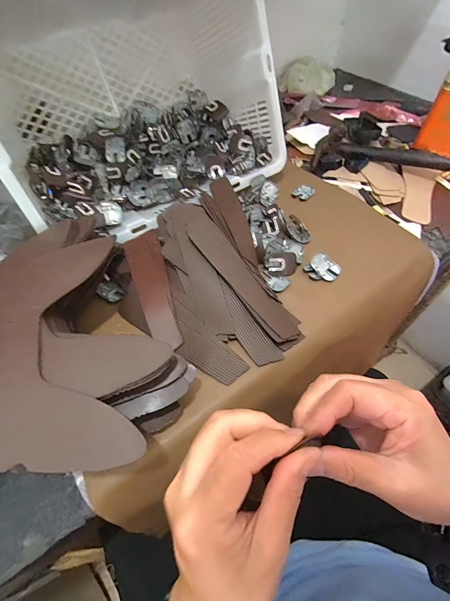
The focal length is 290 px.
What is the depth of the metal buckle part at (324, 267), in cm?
38.2
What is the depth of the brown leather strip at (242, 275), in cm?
34.2
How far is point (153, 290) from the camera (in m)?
0.36
